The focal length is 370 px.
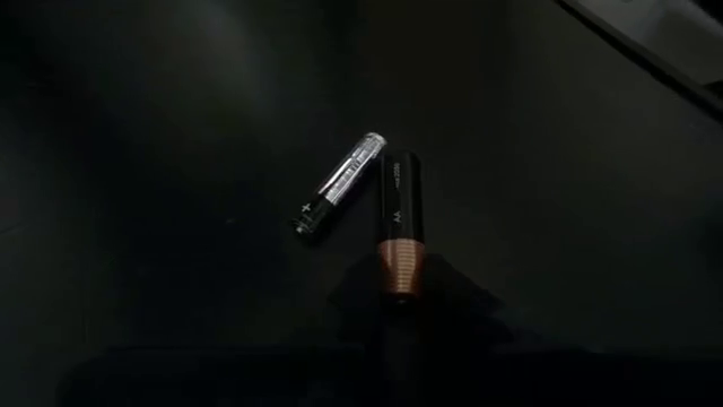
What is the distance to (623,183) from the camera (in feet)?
0.370

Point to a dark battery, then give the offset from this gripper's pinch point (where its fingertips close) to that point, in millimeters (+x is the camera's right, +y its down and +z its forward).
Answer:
(398, 215), offset (0, -17, -6)

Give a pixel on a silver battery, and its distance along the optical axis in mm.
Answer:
(338, 184), 110 mm

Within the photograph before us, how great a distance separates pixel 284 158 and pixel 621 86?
0.127 m

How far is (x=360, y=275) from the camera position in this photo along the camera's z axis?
0.089 m

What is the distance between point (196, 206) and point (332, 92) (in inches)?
2.43

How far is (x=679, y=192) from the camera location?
0.366 feet

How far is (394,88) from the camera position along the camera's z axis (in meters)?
0.134

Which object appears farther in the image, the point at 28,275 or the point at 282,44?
the point at 282,44

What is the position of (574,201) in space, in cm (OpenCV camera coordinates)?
(6.3, -0.2, 10.9)

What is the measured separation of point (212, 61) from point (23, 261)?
9.1cm

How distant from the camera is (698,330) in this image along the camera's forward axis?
0.300 ft

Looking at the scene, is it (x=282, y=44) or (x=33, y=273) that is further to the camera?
(x=282, y=44)

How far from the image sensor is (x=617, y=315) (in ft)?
0.305

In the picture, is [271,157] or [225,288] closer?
[225,288]

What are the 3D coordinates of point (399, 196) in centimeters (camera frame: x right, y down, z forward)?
(1.0, -0.3, 10.7)

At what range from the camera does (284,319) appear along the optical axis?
0.094 metres

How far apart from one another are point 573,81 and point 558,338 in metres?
0.097

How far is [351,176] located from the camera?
11.2 cm
